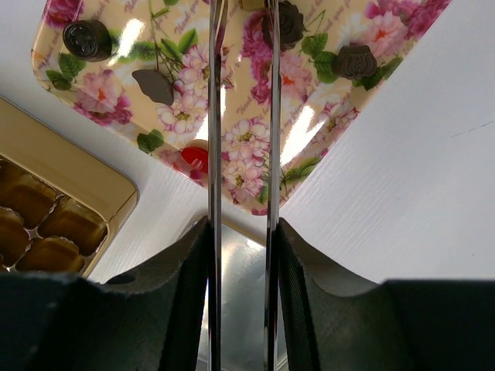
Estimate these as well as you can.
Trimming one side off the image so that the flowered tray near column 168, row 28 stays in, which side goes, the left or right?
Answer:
right
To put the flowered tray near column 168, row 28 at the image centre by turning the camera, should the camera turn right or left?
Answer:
left
